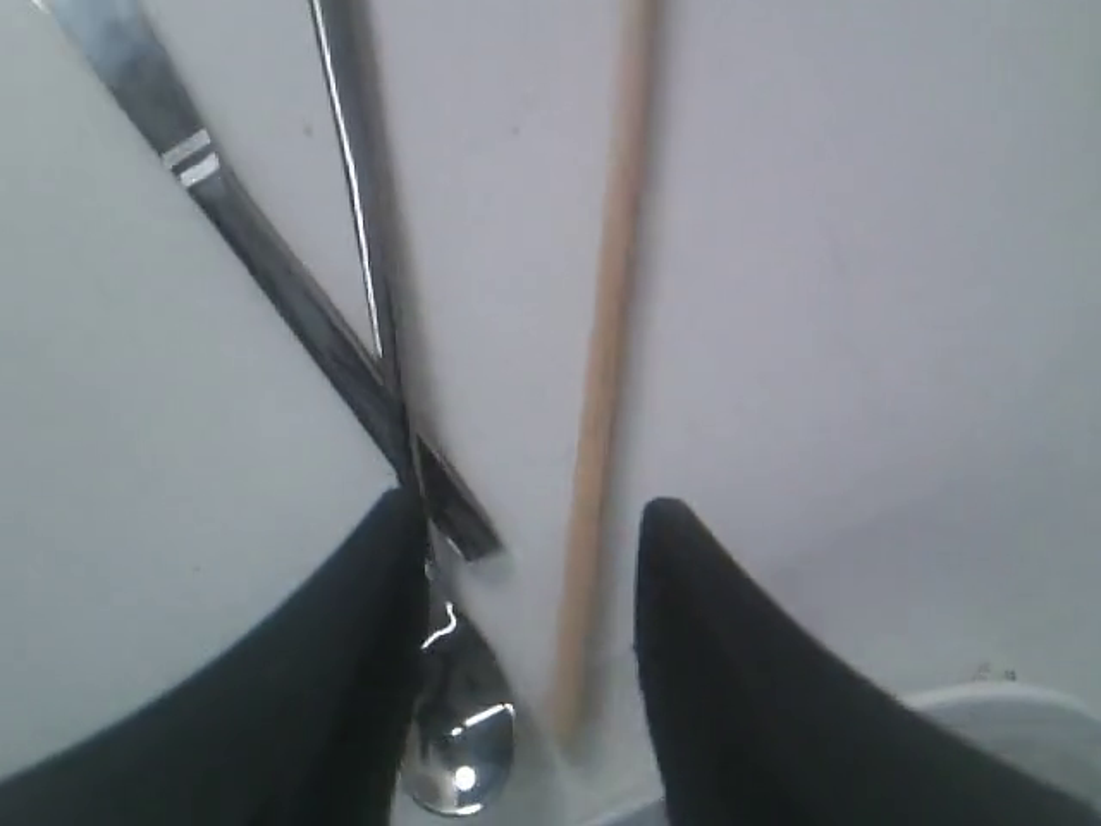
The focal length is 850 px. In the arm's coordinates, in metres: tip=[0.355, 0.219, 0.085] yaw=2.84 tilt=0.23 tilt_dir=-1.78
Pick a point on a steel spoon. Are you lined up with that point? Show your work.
Steel spoon: at (461, 740)
Where the gripper would land: (556, 461)
Error right in the image ≈ -0.023 m
Error up in the image ≈ -0.069 m
Image right, in the arm's axes = (cos(yaw), sin(yaw)) = (cos(2.84), sin(2.84)) = (-0.955, 0.297)
Image up, in the arm's axes = (-sin(yaw), cos(yaw)) = (-0.297, -0.955)
Move = error right · image right + error up · image up = -0.023 · (-0.955, 0.297) + (-0.069) · (-0.297, -0.955) = (0.042, 0.059) m
Target = tip + move = (0.355, 0.219) + (0.042, 0.059) = (0.397, 0.278) m
Distance to move = √(0.042² + 0.059²) = 0.072 m
Lined up (within 0.02 m)? 0.072 ≥ 0.02, so no
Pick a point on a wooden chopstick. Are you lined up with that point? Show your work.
Wooden chopstick: at (608, 343)
Where the gripper would land: (556, 461)
Error right in the image ≈ 0.012 m
Error up in the image ≈ 0.031 m
Image right, in the arm's axes = (cos(yaw), sin(yaw)) = (cos(2.84), sin(2.84)) = (-0.955, 0.297)
Image up, in the arm's axes = (-sin(yaw), cos(yaw)) = (-0.297, -0.955)
Move = error right · image right + error up · image up = 0.012 · (-0.955, 0.297) + 0.031 · (-0.297, -0.955) = (-0.021, -0.026) m
Target = tip + move = (0.355, 0.219) + (-0.021, -0.026) = (0.334, 0.193) m
Distance to move = √((-0.021)² + (-0.026)²) = 0.033 m
Lined up (within 0.02 m)? 0.033 ≥ 0.02, so no
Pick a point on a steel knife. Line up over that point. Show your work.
Steel knife: at (258, 258)
Where the gripper would land: (556, 461)
Error right in the image ≈ -0.071 m
Error up in the image ≈ 0.050 m
Image right, in the arm's axes = (cos(yaw), sin(yaw)) = (cos(2.84), sin(2.84)) = (-0.955, 0.297)
Image up, in the arm's axes = (-sin(yaw), cos(yaw)) = (-0.297, -0.955)
Move = error right · image right + error up · image up = -0.071 · (-0.955, 0.297) + 0.050 · (-0.297, -0.955) = (0.053, -0.069) m
Target = tip + move = (0.355, 0.219) + (0.053, -0.069) = (0.408, 0.150) m
Distance to move = √(0.053² + (-0.069)²) = 0.087 m
Lined up already (within 0.02 m)? 0.087 ≥ 0.02, so no
